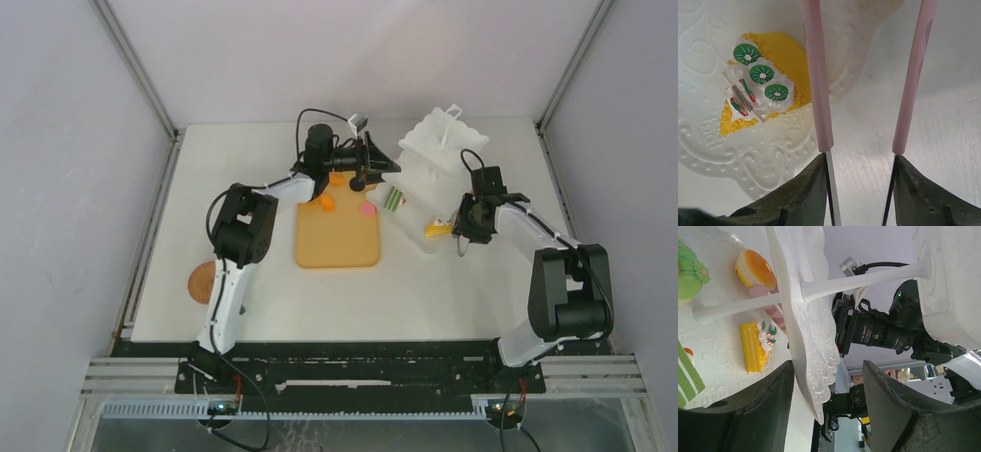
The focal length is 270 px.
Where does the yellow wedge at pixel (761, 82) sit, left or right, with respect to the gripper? Left.
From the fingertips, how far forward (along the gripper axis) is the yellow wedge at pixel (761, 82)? 35 millimeters.
